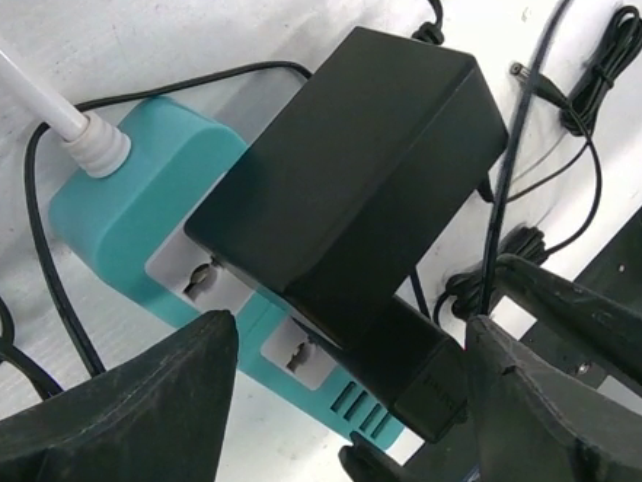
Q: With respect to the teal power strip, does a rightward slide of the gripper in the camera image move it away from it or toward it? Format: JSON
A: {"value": "away from it"}
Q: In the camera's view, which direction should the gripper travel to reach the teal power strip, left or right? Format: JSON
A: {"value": "left"}
